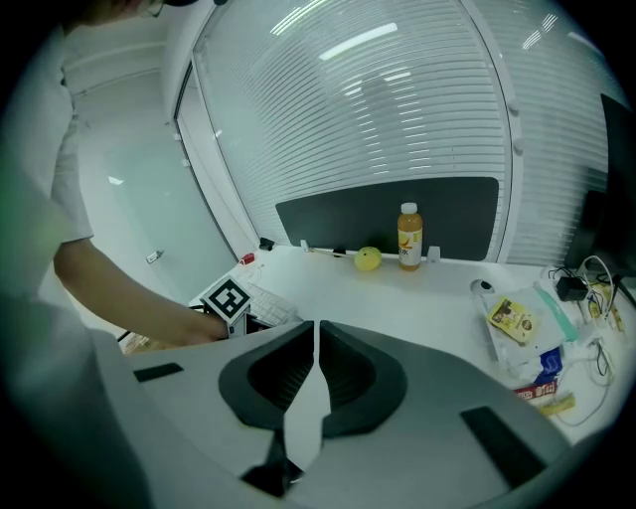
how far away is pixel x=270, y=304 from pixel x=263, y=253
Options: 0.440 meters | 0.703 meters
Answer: 0.440 meters
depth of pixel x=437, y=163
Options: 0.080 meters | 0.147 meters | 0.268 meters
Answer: 0.268 meters
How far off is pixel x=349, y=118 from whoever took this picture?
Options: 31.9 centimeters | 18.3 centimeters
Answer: 31.9 centimeters
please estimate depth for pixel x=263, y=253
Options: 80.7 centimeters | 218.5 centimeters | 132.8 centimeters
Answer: 80.7 centimeters
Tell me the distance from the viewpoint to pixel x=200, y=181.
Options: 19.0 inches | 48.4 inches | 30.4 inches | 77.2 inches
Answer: 48.4 inches
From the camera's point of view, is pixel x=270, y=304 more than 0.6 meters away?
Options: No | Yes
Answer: No
